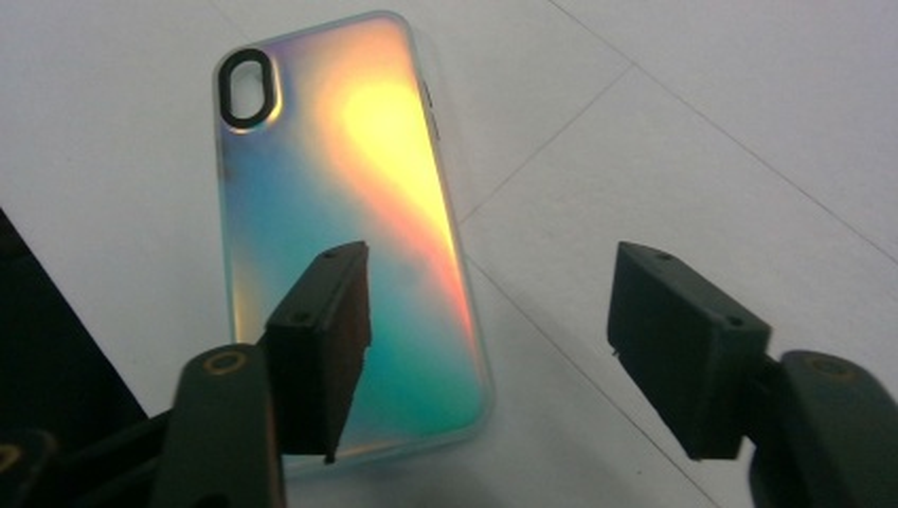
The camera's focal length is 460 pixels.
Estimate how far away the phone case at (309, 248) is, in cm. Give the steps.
Real span ≈ 7.8 cm
Edges: (226, 267), (450, 218)
Span in pixels = √((450 − 226)² + (267 − 218)²) = 229 px
Distance from the camera = focal length × real span ÷ span in pixels = 460 × 7.8 ÷ 229 = 15.7 cm
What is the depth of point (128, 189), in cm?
16.7
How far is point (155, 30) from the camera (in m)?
0.184
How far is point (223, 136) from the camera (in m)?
0.168
